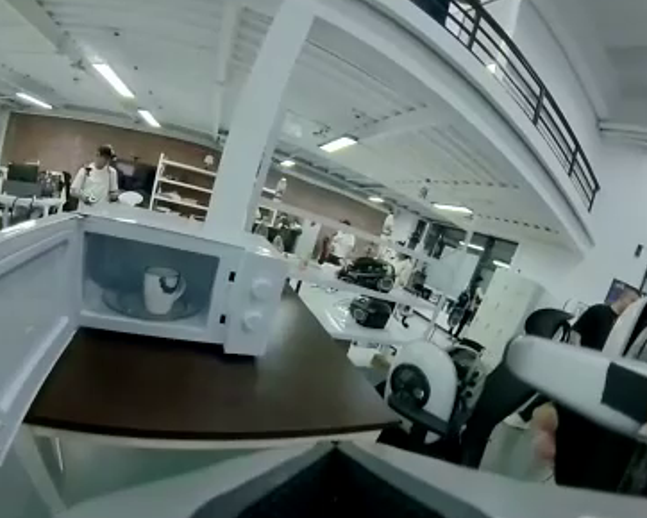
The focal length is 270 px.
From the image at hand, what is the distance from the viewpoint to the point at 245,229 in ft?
5.359

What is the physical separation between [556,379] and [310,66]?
3.003 meters

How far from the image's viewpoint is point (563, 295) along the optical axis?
3.605 metres

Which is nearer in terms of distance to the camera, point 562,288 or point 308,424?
point 308,424

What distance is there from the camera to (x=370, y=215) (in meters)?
5.581

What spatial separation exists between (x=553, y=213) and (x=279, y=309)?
3527mm

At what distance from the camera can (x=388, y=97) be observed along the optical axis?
99.47 inches

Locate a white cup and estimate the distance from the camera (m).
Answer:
(159, 288), 0.519 m

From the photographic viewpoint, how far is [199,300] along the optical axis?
0.671 metres

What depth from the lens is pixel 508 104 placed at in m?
1.912

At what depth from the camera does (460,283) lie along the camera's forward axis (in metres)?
5.357

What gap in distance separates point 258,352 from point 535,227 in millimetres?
5505

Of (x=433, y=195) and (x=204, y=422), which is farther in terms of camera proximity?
(x=433, y=195)

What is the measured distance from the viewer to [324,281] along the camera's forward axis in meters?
1.914

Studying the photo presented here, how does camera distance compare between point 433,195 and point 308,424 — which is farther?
point 433,195

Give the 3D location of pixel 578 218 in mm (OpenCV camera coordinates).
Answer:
(3517, -736, 2971)

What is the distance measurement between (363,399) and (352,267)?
5.292 feet

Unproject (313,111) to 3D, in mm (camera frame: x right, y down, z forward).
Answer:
(-134, -1935, 3441)
